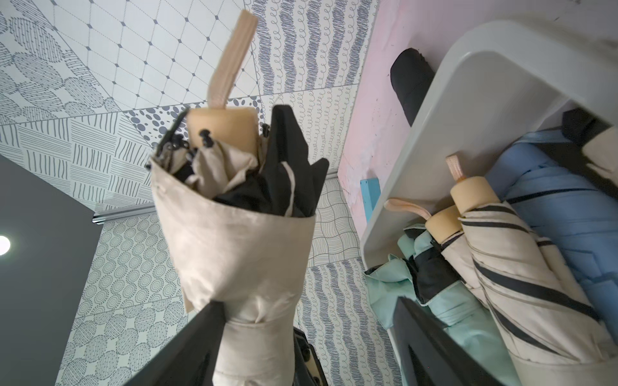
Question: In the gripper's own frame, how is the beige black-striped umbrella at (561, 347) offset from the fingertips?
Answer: Right 5.4 in, down 1.5 in, forward 0.3 in

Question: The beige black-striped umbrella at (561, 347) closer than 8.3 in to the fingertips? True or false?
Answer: True

